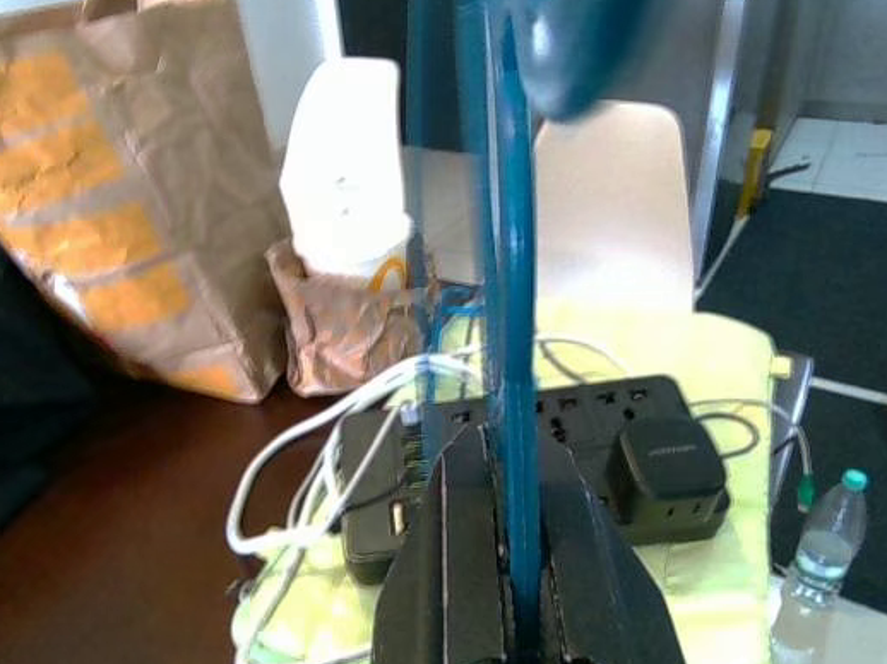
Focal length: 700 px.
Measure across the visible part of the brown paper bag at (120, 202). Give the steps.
True span ≈ 18.4 cm
Endpoints: (8, 250), (267, 140)
Span in the image = sqrt((267 - 8)^2 + (250 - 140)^2) = 281 px
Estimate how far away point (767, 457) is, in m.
0.37
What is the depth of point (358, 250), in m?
0.46
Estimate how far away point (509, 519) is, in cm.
7.3
